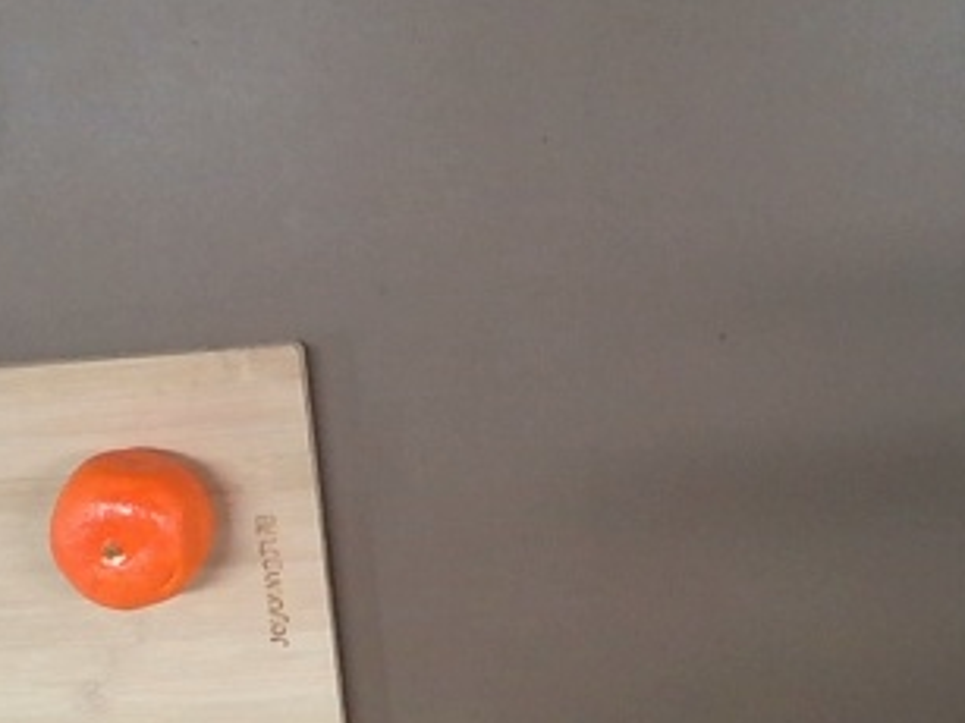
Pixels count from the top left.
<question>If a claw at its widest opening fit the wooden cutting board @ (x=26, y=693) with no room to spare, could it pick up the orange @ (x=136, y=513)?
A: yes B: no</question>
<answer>A</answer>
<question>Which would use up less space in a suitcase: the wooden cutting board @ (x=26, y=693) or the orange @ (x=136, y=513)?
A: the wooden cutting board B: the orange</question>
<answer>B</answer>
